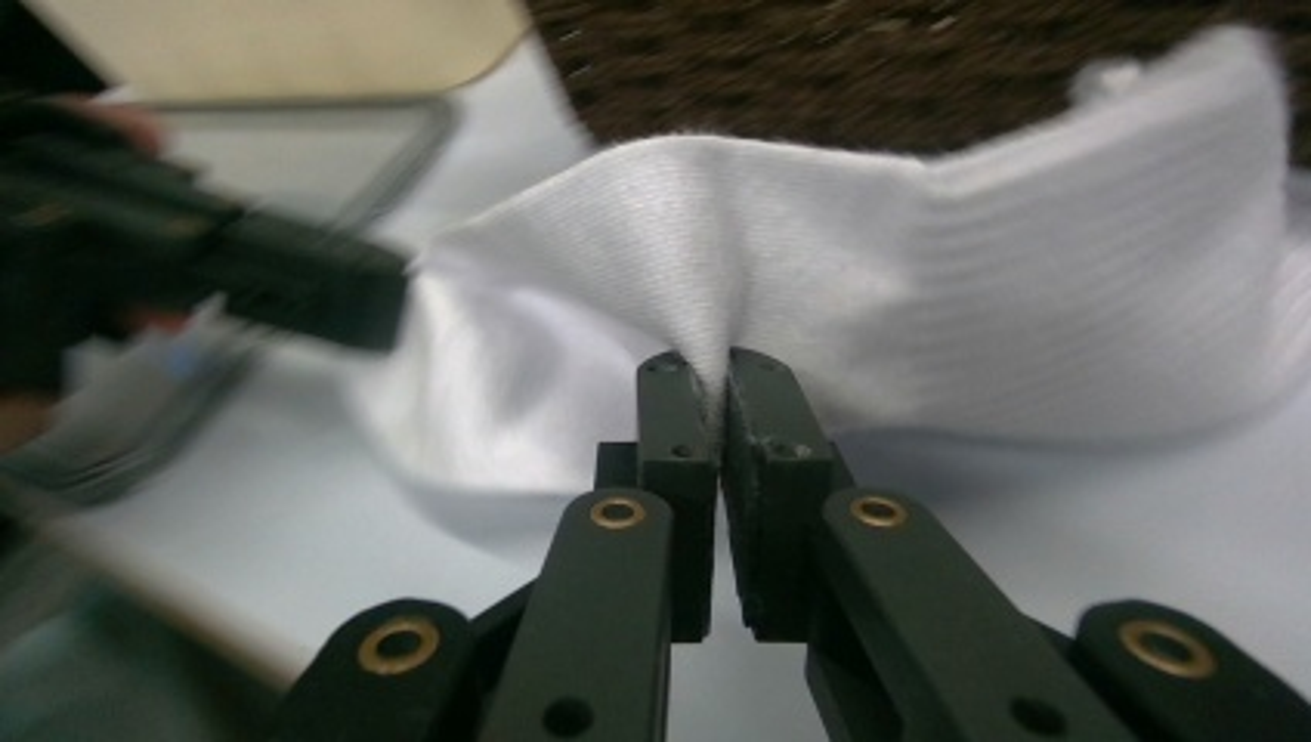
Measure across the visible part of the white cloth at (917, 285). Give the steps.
Actual size ≈ 19.2 cm
Endpoints: (354, 394), (1286, 214)
Size in the image = sqrt((1286 - 354)^2 + (394 - 214)^2) = 949 px
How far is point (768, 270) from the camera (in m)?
0.102
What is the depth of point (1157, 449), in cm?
12.2
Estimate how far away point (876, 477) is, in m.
0.134
